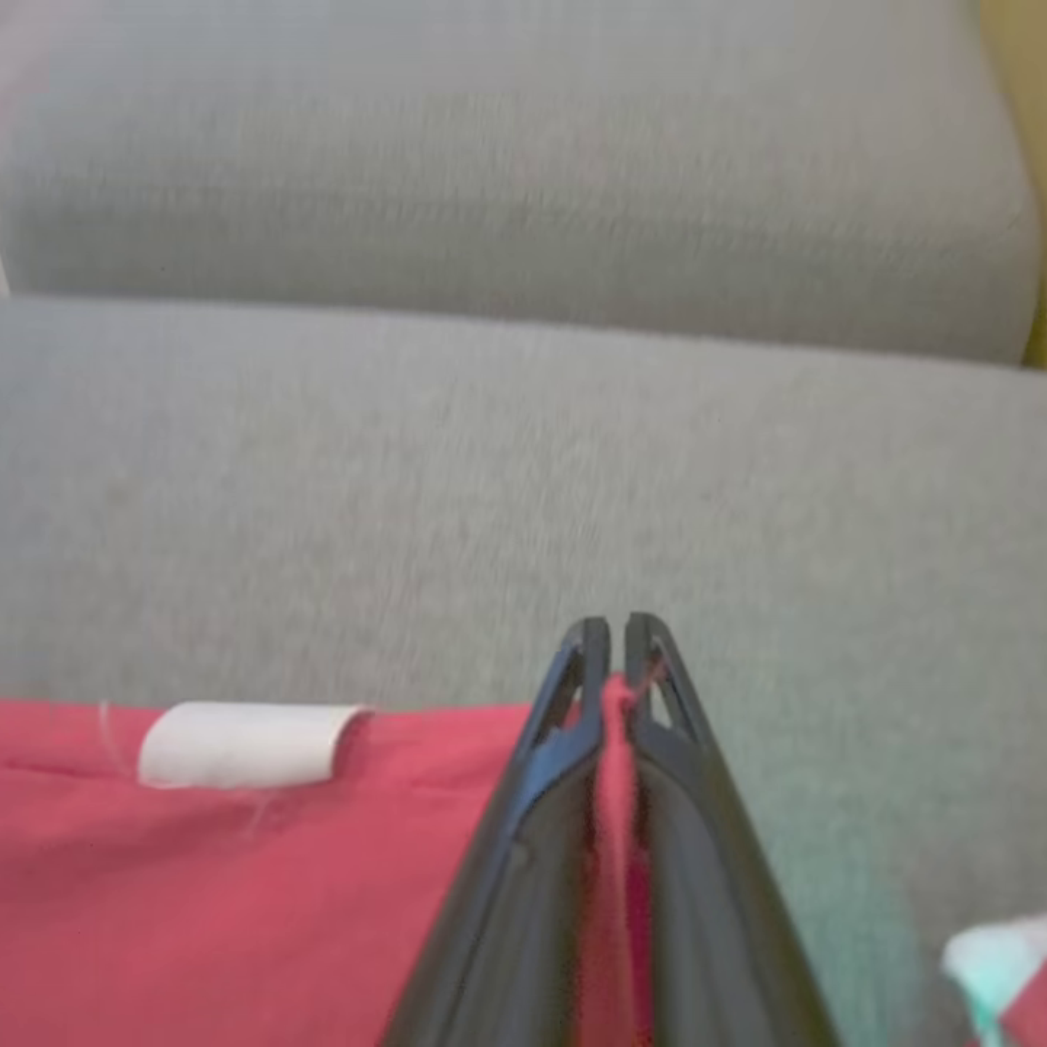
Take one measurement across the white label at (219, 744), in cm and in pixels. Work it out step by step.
Real span: about 3.8 cm
Edge pixels: (142, 743), (337, 748)
Span in pixels = sqrt((337 - 142)^2 + (748 - 743)^2) = 195 px
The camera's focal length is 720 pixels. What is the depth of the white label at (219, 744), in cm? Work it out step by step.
Distance from the camera = focal length * real span / span in pixels = 720 * 3.8 / 195 = 14.0 cm
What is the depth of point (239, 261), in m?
0.34
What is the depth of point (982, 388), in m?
0.24
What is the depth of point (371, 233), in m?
0.33
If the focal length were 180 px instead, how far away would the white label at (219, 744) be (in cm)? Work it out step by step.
Distance from the camera = focal length * real span / span in pixels = 180 * 3.8 / 195 = 3.5 cm
